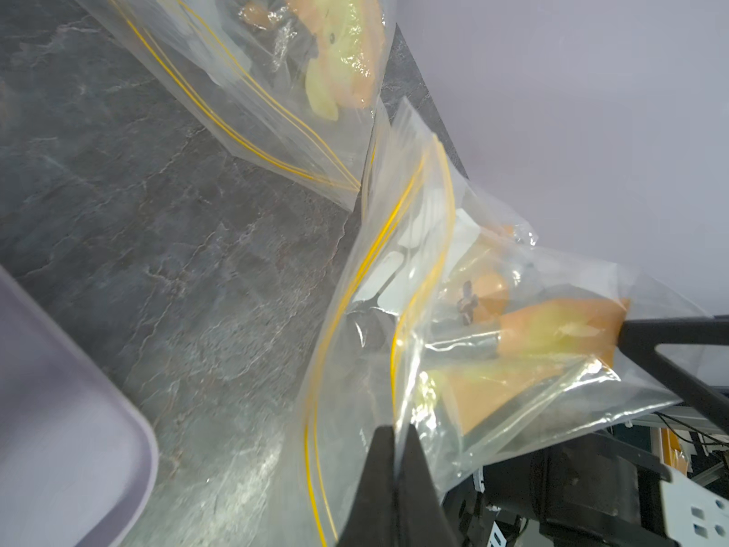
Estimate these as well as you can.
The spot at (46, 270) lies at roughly 15.3 centimeters from the camera.
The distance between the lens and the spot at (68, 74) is 17.2 centimeters.
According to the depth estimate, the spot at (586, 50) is 32.4 centimeters from the camera.
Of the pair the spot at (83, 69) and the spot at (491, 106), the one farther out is the spot at (491, 106).
